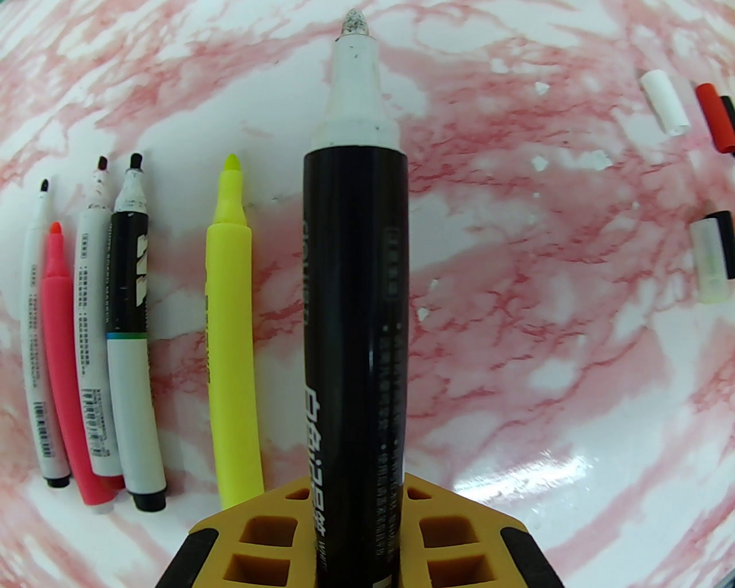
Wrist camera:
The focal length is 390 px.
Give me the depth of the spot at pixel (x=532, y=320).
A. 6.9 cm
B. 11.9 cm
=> B
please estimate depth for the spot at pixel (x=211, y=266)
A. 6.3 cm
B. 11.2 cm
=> B
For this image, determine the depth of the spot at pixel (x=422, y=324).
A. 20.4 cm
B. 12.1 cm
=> B
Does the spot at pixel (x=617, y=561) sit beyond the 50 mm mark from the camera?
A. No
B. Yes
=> B
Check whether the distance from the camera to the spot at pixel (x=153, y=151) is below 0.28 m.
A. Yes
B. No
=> A
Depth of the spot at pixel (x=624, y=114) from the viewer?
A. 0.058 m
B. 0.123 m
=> B
